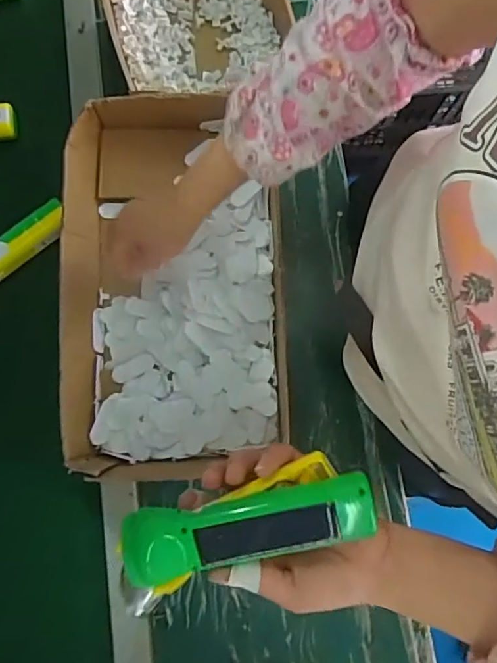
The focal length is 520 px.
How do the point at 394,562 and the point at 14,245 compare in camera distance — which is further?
the point at 14,245

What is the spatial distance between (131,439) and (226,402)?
0.108 meters

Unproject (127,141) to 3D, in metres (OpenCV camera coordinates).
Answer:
(-0.152, -0.239, 0.635)

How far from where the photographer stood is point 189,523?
0.344 metres

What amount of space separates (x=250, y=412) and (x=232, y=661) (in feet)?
0.854

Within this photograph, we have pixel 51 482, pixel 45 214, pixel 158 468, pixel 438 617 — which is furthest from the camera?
pixel 51 482

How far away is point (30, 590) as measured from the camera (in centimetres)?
64.0

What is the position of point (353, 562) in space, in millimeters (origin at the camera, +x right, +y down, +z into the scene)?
(70, 153, 362)

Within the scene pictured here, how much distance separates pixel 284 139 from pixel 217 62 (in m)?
0.330

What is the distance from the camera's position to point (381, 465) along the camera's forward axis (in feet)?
2.021

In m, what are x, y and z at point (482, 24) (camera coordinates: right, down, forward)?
(0.156, -0.205, 0.329)

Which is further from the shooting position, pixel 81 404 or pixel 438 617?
pixel 81 404

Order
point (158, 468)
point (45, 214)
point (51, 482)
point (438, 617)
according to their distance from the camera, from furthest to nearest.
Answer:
1. point (51, 482)
2. point (45, 214)
3. point (158, 468)
4. point (438, 617)

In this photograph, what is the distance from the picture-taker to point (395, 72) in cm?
36.3

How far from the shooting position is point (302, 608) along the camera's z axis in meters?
0.353

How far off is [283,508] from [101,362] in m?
0.337

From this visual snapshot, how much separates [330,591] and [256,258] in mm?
351

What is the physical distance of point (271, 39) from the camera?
2.081 feet

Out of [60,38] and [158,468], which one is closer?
[158,468]

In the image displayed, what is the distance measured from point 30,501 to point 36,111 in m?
0.596

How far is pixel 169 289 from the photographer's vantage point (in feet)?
1.969

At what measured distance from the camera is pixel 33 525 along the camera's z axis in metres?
0.709

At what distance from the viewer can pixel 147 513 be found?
0.351 m
